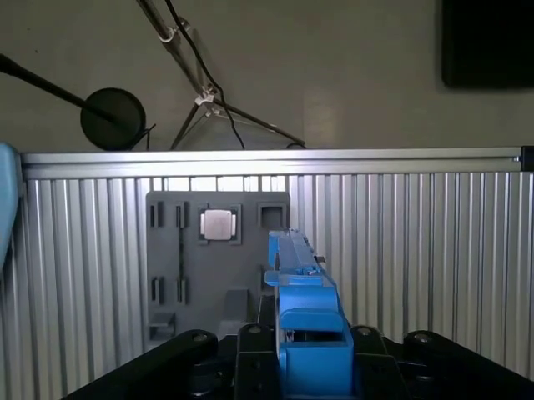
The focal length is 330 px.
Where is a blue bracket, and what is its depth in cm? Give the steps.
Pixel: (315, 345)
Endpoints: (277, 318), (342, 308)
Size in the image = √((342 - 277)² + (318 - 308)²) = 66 px
Real size ≈ 2.1 cm
Distance from the camera = focal length × real size / size in the image = 330 × 2.1 / 66 = 10.5 cm
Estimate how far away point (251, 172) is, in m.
0.48
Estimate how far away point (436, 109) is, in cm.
133.0
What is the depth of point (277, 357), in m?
0.09
